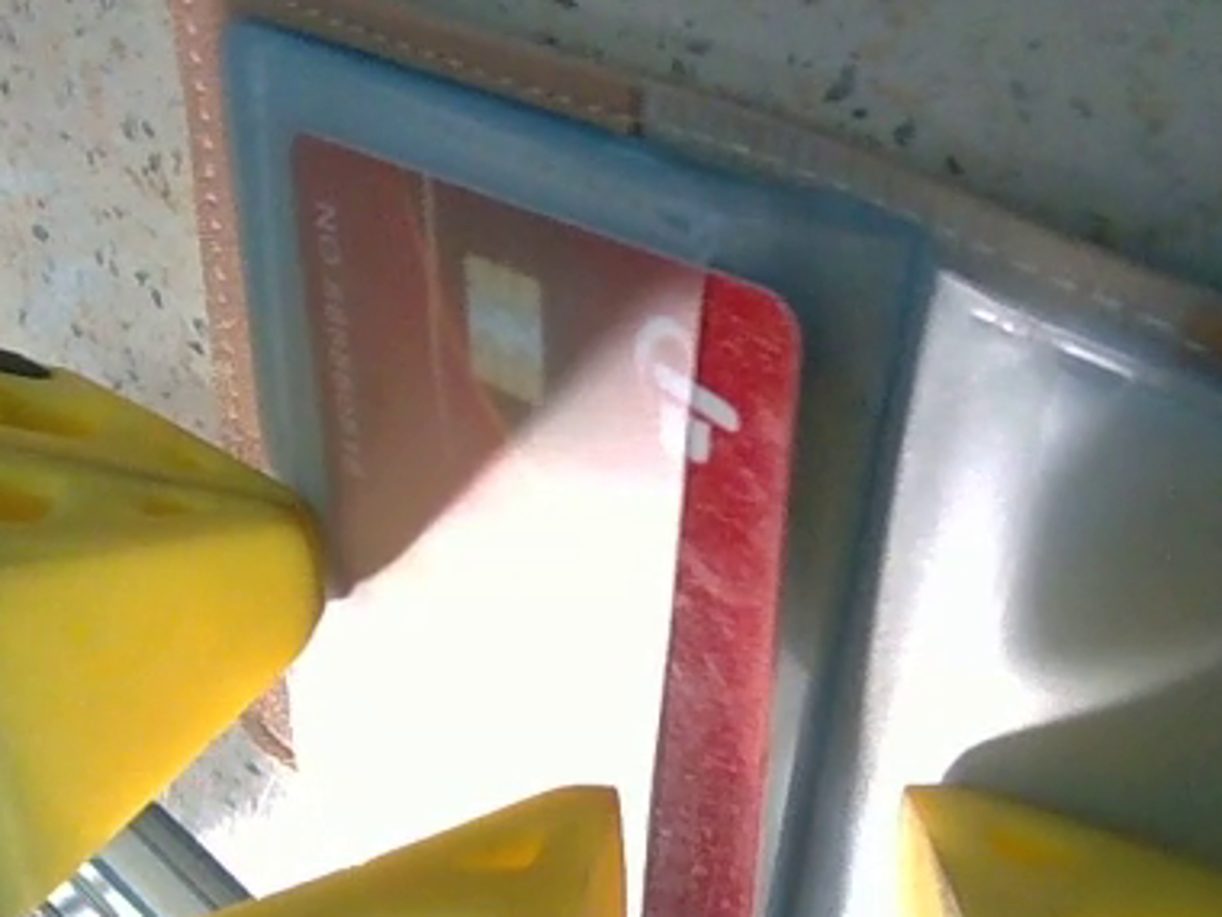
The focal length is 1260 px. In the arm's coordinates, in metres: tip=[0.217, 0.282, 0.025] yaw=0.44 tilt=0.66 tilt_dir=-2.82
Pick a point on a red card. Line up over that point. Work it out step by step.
Red card: at (712, 693)
Spot straight below the gripper: (846, 764)
Error right in the picture ≈ -0.010 m
Error up in the picture ≈ 0.006 m
Picture right, in the arm's axes = (cos(yaw), sin(yaw)) = (cos(0.44), sin(0.44)) = (0.905, 0.426)
Picture up, in the arm's axes = (-sin(yaw), cos(yaw)) = (-0.426, 0.905)
Move = error right * picture right + error up * picture up = -0.010 * (0.905, 0.426) + 0.006 * (-0.426, 0.905) = (-0.012, 0.001) m
Goal = tip + move = (0.217, 0.282) + (-0.012, 0.001) = (0.205, 0.283) m
Length of the move = sqrt((-0.012)^2 + 0.001^2) = 0.012 m
Lined up before the move (within 0.02 m)? 0.012 < 0.02, so yes
